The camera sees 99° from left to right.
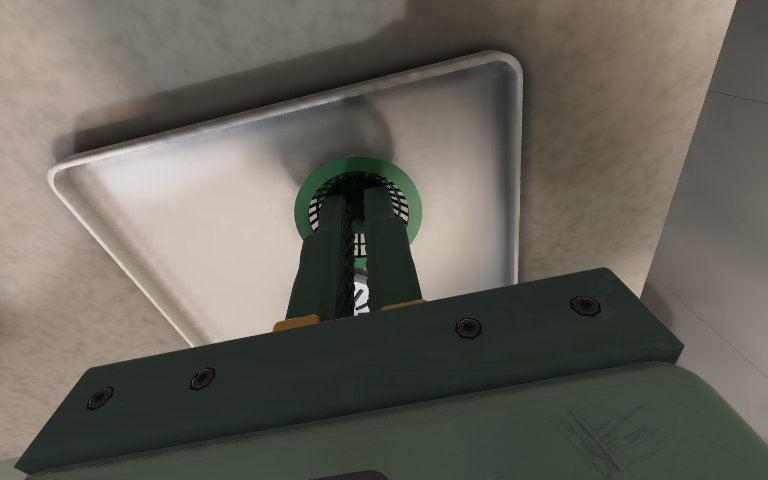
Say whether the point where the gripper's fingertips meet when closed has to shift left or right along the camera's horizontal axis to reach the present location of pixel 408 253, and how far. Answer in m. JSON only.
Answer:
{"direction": "right", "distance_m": 0.019}

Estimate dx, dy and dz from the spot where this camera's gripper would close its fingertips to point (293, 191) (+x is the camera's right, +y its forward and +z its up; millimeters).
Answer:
(-37, 26, 13)

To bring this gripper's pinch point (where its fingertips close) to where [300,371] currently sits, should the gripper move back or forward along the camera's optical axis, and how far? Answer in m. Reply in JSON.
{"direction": "back", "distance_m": 0.093}

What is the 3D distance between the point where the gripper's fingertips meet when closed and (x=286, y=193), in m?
0.05

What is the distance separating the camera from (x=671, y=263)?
1.03 m

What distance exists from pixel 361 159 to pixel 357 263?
0.05 metres

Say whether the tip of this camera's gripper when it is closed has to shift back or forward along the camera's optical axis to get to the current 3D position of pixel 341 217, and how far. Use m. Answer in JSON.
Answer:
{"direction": "back", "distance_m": 0.022}

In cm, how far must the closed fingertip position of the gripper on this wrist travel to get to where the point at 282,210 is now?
5.5

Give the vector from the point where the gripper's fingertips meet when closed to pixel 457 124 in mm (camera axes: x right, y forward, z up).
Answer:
(48, 12, 44)

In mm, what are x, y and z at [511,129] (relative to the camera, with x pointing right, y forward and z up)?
(61, 159, 53)

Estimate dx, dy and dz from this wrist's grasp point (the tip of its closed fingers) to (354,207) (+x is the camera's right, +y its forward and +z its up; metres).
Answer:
(-0.002, -0.006, 0.001)

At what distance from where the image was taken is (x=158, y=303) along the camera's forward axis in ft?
0.65

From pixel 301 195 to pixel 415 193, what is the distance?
48mm

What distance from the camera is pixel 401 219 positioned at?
0.388ft

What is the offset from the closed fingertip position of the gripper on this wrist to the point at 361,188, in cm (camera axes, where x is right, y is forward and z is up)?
(0.1, 0.0, 1.0)

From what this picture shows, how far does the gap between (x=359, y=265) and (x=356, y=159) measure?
0.05 m

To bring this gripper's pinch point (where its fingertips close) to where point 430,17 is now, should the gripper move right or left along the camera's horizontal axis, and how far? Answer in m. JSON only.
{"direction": "right", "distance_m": 0.031}

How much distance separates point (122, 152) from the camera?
0.15 metres

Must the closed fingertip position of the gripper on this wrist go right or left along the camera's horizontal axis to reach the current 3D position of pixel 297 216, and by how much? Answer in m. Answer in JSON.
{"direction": "left", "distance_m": 0.026}

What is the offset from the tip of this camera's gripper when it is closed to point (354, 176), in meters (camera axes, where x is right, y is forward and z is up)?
(-0.002, -0.004, 0.015)
